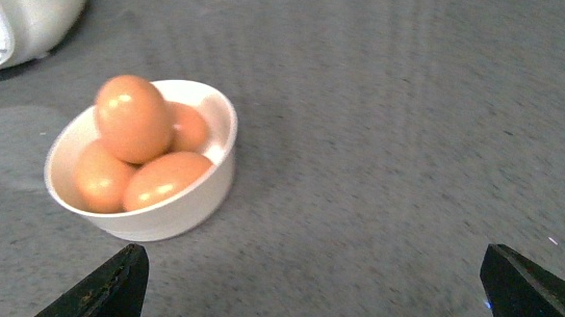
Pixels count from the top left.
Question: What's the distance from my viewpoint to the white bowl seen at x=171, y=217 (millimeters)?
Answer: The distance between the lens and the white bowl seen at x=171, y=217 is 229 mm.

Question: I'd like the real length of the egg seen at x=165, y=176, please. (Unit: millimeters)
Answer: The span of the egg seen at x=165, y=176 along its longest direction is 51 mm.

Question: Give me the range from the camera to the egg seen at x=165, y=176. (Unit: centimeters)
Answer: Along the camera's viewing axis, the egg seen at x=165, y=176 is 23.3 cm out.

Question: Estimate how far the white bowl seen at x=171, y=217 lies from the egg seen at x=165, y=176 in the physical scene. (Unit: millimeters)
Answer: The Euclidean distance from the egg seen at x=165, y=176 to the white bowl seen at x=171, y=217 measures 23 mm.

